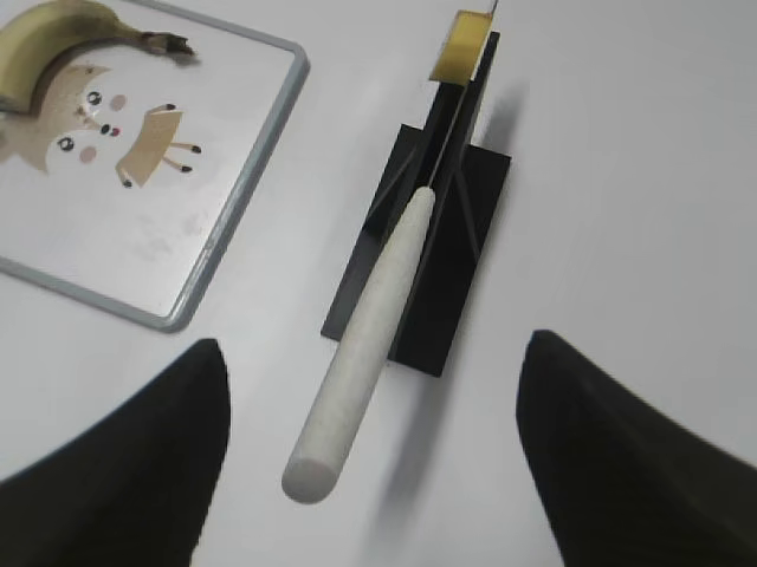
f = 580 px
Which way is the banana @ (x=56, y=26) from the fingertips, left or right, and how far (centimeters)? Best guess: 21.1 cm to the left.
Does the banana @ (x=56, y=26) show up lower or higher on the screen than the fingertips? In the image, the banana @ (x=56, y=26) appears higher than the fingertips.
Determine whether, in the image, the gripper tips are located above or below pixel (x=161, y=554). In the image, the gripper tips are above pixel (x=161, y=554).
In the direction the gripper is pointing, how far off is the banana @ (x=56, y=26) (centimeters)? Roughly 33.7 cm.
